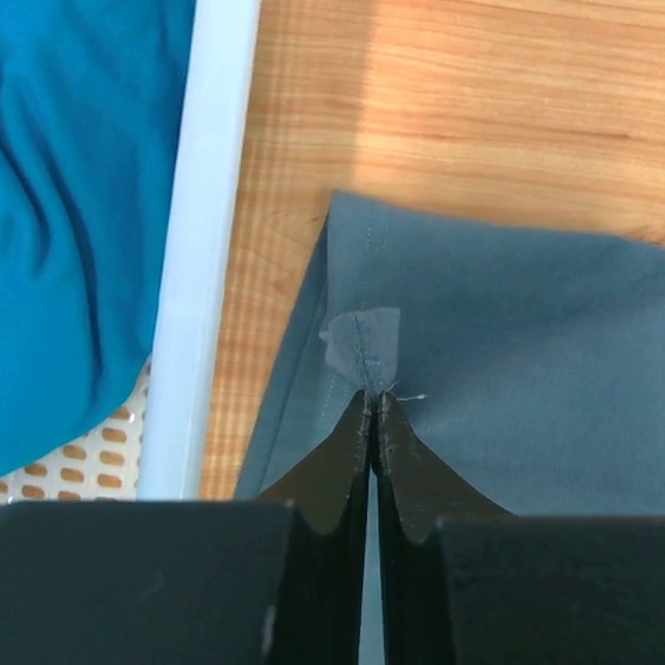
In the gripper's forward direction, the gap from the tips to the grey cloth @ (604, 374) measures 4.7 centimetres.
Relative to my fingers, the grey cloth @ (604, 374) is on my right.
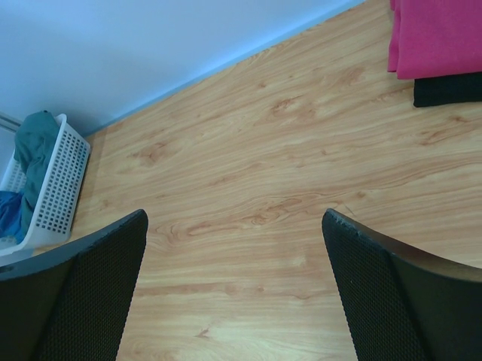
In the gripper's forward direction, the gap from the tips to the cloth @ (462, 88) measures 20.2 centimetres.
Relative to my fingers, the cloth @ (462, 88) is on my right.
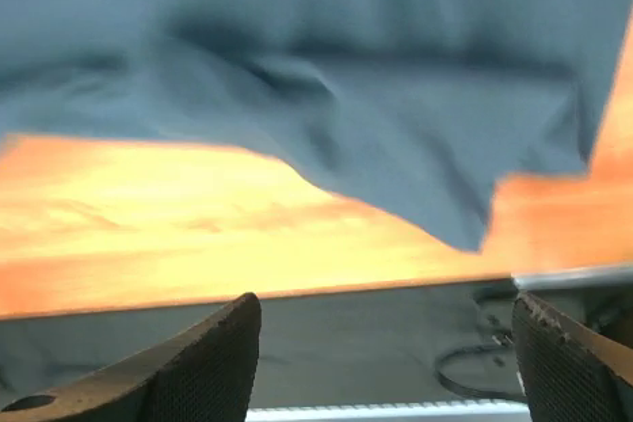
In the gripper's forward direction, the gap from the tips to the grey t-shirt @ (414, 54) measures 15.2 centimetres.
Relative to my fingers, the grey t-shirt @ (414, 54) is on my right.
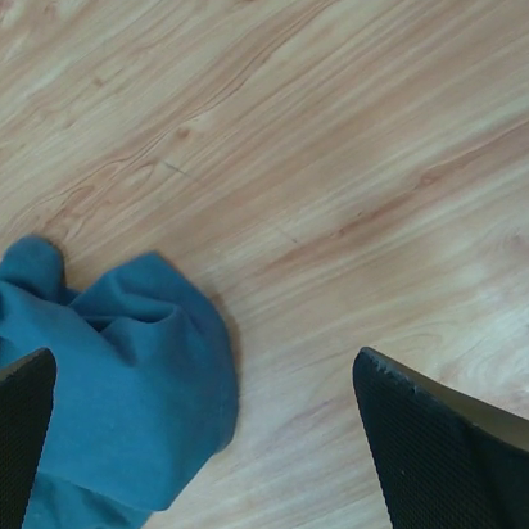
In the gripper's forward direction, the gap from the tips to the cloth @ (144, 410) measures 5.1 centimetres.
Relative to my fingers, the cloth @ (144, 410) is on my left.
